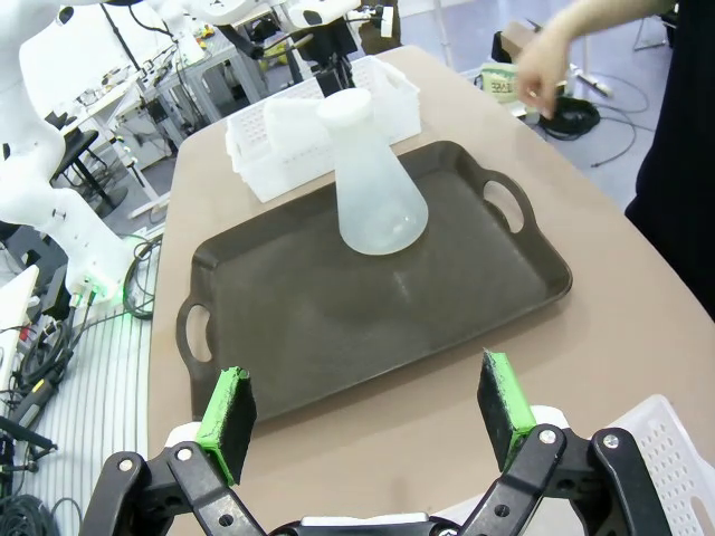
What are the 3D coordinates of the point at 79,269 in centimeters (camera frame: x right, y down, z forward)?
(-61.1, -1.6, 74.6)

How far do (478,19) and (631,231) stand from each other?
3562 mm

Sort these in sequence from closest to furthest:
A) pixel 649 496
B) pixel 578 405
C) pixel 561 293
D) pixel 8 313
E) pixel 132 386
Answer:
1. pixel 649 496
2. pixel 578 405
3. pixel 561 293
4. pixel 132 386
5. pixel 8 313

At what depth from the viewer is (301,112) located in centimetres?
58.8

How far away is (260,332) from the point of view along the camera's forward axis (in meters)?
0.441

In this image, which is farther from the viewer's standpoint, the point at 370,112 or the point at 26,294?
the point at 26,294

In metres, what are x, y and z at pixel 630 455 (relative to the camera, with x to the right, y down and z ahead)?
(0.066, 0.043, 0.076)

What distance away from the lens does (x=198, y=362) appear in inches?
16.46

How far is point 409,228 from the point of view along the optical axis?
1.419ft

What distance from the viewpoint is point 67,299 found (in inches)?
32.32

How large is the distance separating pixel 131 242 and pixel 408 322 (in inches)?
31.38

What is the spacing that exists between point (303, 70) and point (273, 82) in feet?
3.525

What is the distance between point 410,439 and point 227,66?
9.730 feet

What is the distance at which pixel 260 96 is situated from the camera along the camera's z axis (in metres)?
2.352

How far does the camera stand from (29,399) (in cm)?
64.7

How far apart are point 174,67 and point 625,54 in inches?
120.20

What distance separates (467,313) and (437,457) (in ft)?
0.458

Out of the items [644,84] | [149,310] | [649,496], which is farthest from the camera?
[644,84]

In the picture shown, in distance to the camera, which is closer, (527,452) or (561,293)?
(527,452)

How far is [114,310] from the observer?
2.533 feet

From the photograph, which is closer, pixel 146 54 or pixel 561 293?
pixel 561 293

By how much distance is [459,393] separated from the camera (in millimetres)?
336

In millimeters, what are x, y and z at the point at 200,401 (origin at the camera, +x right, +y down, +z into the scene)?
(-164, 130, 387)
